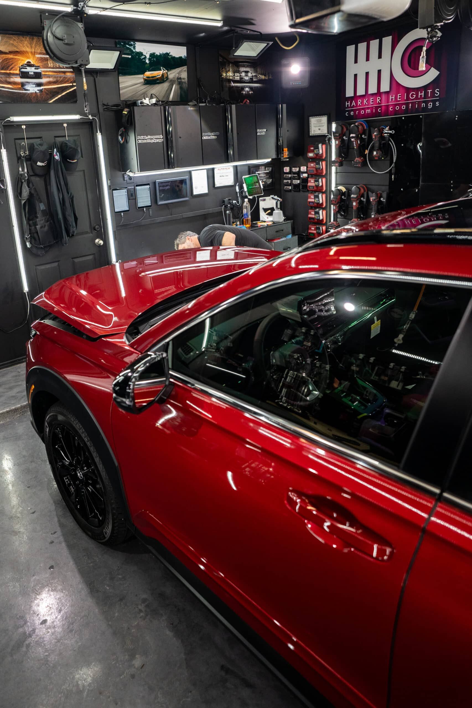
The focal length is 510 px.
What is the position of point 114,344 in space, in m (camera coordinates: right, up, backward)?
(-0.47, 0.04, -1.99)

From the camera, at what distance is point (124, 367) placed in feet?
6.08

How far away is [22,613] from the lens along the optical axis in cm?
211

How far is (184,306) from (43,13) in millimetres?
3400

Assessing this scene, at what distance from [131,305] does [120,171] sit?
12.0 feet

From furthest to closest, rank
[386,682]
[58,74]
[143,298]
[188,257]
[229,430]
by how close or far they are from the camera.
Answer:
[58,74] → [188,257] → [143,298] → [229,430] → [386,682]

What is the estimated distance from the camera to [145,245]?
230 inches

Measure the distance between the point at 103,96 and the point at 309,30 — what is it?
3399mm

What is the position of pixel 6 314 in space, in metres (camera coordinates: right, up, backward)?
(-2.16, 0.37, -4.78)

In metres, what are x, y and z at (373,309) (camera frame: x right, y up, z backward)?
(0.46, 0.15, -1.70)

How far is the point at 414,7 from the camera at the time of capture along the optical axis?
475 cm

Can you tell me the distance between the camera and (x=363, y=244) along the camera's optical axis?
1.24 m

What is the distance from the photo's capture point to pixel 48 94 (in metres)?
4.66

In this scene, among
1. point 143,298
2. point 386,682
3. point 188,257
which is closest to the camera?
point 386,682

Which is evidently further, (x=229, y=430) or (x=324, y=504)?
(x=229, y=430)

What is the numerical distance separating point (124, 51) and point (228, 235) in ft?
8.38

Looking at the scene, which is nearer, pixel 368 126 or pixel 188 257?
pixel 188 257

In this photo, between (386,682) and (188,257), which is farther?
(188,257)

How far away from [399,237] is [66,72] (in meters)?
4.69

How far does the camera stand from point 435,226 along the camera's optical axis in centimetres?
139

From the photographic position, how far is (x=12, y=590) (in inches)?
87.7

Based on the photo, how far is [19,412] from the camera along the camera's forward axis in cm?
385

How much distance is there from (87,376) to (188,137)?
14.0ft
